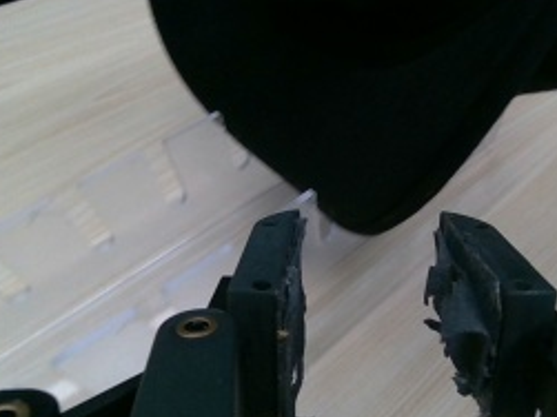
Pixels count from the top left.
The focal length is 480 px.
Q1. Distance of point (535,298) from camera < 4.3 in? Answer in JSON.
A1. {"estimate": true}

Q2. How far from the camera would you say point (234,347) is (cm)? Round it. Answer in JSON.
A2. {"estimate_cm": 7}

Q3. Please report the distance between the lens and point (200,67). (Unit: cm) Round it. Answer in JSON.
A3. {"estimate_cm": 22}

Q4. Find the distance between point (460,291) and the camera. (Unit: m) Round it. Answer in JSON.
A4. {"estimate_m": 0.09}

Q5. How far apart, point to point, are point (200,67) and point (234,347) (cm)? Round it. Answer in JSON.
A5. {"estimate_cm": 17}

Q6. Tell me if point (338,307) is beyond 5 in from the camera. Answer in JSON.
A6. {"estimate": true}

